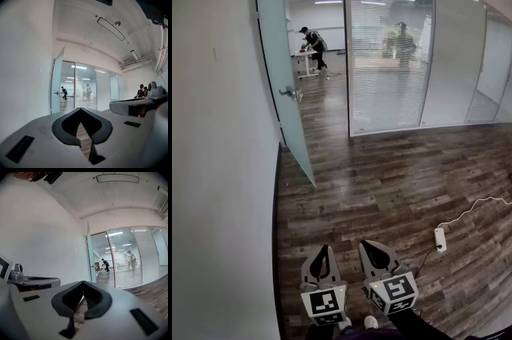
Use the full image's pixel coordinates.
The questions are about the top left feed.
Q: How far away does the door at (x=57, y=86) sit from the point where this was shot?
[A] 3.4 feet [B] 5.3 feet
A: [A]
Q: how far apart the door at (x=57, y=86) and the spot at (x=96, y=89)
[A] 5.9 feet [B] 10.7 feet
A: [A]
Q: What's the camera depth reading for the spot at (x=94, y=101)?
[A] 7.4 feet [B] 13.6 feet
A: [A]
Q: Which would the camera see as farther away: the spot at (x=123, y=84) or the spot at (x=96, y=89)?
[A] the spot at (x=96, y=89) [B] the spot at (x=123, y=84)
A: [B]
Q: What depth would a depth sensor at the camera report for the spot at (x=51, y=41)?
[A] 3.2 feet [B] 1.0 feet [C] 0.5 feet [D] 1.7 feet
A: [A]
